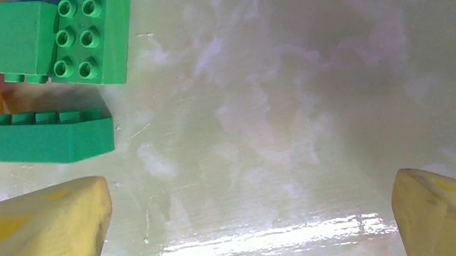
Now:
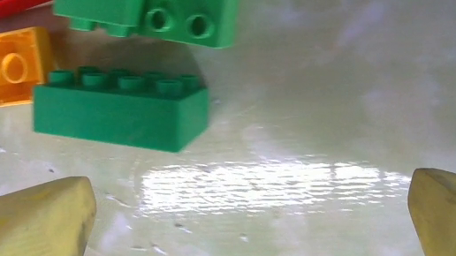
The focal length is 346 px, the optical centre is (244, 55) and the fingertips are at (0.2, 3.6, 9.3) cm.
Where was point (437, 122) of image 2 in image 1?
[271, 124]
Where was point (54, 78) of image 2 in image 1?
out of view
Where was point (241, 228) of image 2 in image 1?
[143, 231]
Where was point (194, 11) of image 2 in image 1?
[84, 60]
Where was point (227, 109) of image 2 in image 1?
[126, 133]
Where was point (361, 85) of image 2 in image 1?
[214, 102]
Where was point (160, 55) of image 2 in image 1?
[78, 97]
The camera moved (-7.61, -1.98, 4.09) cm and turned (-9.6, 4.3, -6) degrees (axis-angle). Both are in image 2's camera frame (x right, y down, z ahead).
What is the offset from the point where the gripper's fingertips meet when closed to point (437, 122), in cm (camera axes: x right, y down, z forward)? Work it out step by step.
Same point in image 1: (271, 124)
Lens distortion: small
With the camera's turn undone = (271, 124) rotated by (9.6, -4.3, 6) degrees = (240, 66)
Disparity in x = 240 - 437 = -197 px
Pixels from centre = 240 - 244 = -4 px
Depth = (focal length * move right - pixels from centre * move ahead) / disparity = (346 * (-7.61) - (-4) * 4.09) / (-197) = (-2633.06 - (-16.36)) / (-197) = -2616.7 / (-197) = 13.3 cm
Right of the camera = (x - centre x) * depth / focal length = (437 - 244) * 13.3 / 346 = 7.4 cm
Down from the camera = (y - centre y) * depth / focal length = (122 - 55) * 13.3 / 346 = 2.6 cm
Offset = (right, down, depth) - fingertips = (7.4, 2.6, 13.3) - (0.2, 3.6, 9.3) = (7.2, -1.0, 4.0) cm
Between the fingers? no
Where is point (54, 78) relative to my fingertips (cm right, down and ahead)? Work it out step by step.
Same point in image 1: out of view, so can't triangulate
Estimated depth ~ 13.7 cm
Right of the camera = (x - centre x) * depth / focal length = (54 - 244) * 13.7 / 346 = -7.5 cm
Down from the camera = (y - centre y) * depth / focal length = (78 - 55) * 13.7 / 346 = 0.9 cm
Offset = (right, down, depth) - fingertips = (-7.5, 0.9, 13.7) - (0.2, 3.6, 9.3) = (-7.7, -2.7, 4.4) cm
Between the fingers? no
